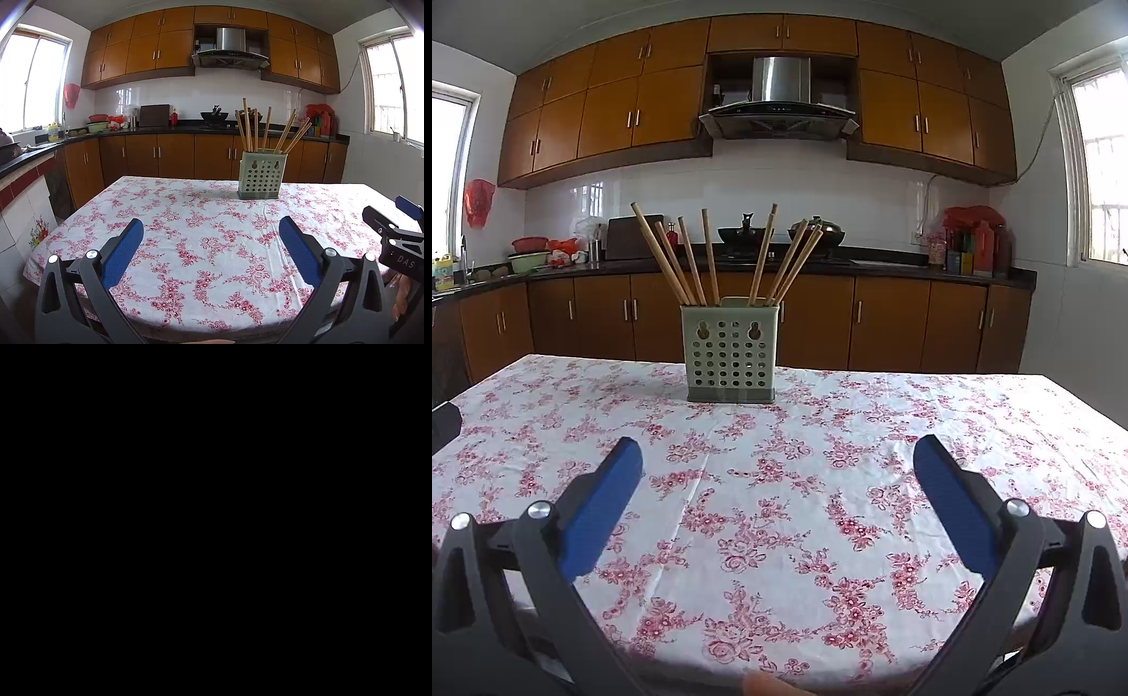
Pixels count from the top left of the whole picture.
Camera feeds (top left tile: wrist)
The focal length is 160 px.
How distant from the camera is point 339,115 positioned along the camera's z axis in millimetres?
1652

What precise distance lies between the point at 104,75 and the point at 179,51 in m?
1.029

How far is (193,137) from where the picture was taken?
5.100 feet

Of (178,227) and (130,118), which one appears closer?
(178,227)

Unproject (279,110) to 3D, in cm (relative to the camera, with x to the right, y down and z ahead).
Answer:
(92.7, -84.3, 199.5)

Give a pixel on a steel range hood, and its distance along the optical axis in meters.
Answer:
[230,50], 1.367 meters

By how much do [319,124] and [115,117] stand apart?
2811 mm

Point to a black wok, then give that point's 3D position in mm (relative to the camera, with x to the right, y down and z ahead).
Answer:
(214, 115), at (29, -585, 1635)

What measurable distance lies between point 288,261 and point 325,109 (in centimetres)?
233.5

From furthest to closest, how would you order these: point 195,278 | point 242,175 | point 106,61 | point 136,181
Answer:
point 106,61
point 136,181
point 242,175
point 195,278

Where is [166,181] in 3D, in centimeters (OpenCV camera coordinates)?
(-16.2, 3.4, 57.5)

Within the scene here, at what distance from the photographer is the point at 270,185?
0.465 metres

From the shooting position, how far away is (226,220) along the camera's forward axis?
363mm

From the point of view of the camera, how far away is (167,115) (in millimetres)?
1969

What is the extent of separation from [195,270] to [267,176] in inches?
12.94

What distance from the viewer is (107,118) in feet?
6.141

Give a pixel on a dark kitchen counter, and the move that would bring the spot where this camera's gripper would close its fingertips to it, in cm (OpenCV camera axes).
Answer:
(148,130), offset (-64.0, -46.3, 141.8)

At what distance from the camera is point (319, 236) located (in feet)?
0.941

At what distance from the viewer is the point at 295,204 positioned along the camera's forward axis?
44.4cm

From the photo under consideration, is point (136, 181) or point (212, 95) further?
point (212, 95)
